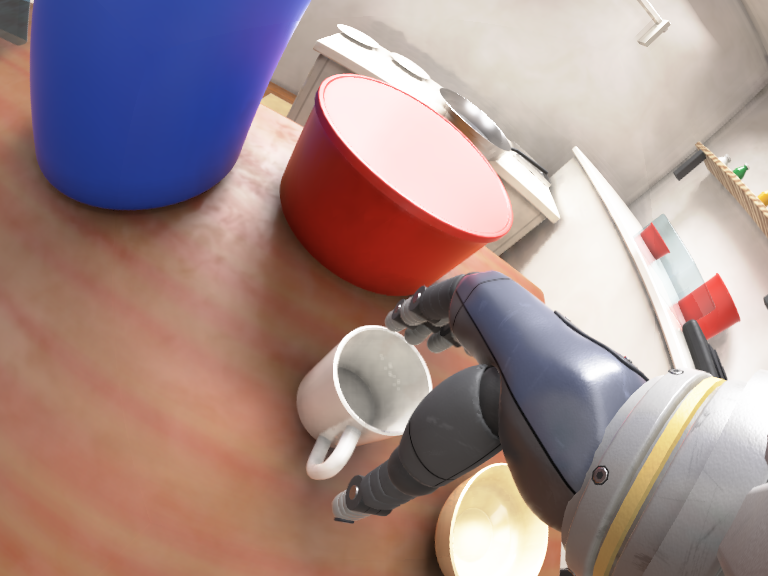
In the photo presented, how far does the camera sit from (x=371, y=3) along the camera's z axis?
1532 millimetres

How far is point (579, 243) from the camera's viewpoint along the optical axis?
4.428 feet

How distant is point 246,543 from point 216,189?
0.331 m

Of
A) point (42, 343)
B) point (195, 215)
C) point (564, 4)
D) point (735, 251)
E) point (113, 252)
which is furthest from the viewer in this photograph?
point (564, 4)

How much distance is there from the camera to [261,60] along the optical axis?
22.5cm

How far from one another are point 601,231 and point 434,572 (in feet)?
4.691

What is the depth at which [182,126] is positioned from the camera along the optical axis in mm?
217

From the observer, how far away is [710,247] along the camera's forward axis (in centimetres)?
137.0

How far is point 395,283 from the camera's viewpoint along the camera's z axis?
0.365m

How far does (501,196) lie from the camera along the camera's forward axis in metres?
0.402

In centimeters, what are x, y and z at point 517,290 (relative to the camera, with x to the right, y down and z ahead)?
(4.7, 0.1, 11.7)

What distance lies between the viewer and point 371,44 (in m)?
1.409

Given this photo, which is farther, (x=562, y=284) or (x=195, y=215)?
(x=562, y=284)

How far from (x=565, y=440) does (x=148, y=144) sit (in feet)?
0.995

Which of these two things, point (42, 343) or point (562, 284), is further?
point (562, 284)

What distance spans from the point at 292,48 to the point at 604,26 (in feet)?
6.336

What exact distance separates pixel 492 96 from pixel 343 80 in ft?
6.274

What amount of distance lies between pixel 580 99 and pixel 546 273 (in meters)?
1.236

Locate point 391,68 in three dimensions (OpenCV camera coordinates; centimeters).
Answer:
(3.4, -98.9, 134.4)

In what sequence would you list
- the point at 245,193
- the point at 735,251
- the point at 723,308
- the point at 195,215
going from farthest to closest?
1. the point at 735,251
2. the point at 723,308
3. the point at 245,193
4. the point at 195,215

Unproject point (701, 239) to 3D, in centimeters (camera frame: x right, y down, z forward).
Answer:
(190.9, -29.2, 144.6)

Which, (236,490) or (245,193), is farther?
(245,193)

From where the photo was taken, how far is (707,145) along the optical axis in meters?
1.532
